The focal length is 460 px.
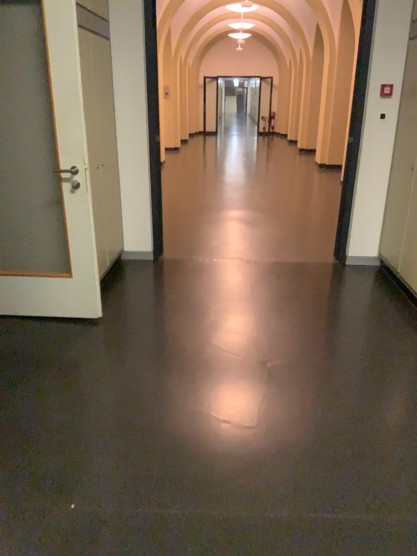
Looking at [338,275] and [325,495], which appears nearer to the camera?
[325,495]

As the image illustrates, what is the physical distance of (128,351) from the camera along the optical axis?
2.75 m

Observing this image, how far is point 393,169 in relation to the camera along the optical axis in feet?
12.8

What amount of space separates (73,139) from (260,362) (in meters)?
1.67

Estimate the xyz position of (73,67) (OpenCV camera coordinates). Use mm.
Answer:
(-732, -1119, 2539)

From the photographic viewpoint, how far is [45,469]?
1876 mm

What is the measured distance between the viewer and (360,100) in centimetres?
382

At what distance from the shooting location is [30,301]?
3109 millimetres

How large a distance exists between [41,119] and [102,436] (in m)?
1.90

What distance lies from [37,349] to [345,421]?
70.0 inches

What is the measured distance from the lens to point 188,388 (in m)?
2.40

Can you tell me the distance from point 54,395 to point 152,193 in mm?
2263

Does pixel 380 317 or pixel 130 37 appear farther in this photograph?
pixel 130 37

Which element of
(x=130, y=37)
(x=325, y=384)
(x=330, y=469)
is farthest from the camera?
(x=130, y=37)

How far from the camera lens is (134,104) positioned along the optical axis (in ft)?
13.1

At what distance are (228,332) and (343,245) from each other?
176cm

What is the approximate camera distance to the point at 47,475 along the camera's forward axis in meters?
1.85

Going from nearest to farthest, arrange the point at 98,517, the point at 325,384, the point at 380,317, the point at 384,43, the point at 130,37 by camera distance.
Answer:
the point at 98,517 < the point at 325,384 < the point at 380,317 < the point at 384,43 < the point at 130,37

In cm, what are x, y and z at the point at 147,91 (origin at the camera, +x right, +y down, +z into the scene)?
(-50, -150, 386)

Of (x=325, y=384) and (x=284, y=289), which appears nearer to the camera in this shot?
(x=325, y=384)

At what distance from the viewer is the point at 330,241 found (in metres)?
4.75

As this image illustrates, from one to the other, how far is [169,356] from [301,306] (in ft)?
3.75

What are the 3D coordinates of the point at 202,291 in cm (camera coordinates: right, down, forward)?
(-4, 15, 362)
